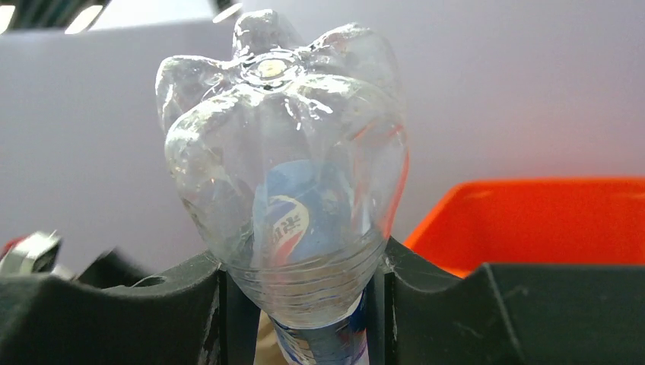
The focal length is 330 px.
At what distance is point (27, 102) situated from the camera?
2.052 ft

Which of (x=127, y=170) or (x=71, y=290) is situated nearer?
(x=71, y=290)

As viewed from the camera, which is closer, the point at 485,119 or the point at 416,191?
the point at 485,119

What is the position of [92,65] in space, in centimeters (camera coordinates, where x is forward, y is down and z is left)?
(64.6, -23.0, 46.8)

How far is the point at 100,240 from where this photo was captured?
2.342 feet

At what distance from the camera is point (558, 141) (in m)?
0.56

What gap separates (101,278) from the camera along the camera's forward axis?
36.9 cm

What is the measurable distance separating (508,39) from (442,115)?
18.1cm

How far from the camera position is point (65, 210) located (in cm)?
67.6

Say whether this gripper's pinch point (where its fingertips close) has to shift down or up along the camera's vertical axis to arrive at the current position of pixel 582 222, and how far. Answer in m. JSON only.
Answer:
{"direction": "down", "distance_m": 0.048}

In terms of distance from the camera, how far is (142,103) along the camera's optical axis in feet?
2.27

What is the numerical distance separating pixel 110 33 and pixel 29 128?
0.24m

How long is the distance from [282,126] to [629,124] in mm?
629

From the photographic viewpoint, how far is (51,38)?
0.62 meters

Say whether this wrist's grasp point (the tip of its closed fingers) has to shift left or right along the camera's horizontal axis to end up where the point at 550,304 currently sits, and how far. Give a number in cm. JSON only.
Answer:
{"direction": "right", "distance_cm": 2.7}

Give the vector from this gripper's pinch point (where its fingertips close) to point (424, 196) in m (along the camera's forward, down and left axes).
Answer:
(0.644, 0.019, -0.237)

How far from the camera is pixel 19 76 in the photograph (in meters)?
0.61

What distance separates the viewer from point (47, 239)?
0.32 metres

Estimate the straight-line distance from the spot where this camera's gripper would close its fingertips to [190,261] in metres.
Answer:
0.07

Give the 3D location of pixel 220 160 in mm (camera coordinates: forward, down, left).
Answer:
(78, -5, 25)

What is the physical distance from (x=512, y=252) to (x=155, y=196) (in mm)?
775

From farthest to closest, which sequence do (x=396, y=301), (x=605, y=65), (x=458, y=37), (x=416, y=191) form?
(x=416, y=191) > (x=458, y=37) > (x=605, y=65) > (x=396, y=301)

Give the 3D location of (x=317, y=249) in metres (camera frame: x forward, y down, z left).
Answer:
(0.078, 0.016, 0.003)

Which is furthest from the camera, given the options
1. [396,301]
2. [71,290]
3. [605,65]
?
[605,65]

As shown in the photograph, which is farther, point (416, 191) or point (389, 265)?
point (416, 191)

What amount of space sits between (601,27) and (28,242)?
76.1 cm

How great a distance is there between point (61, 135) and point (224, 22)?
402mm
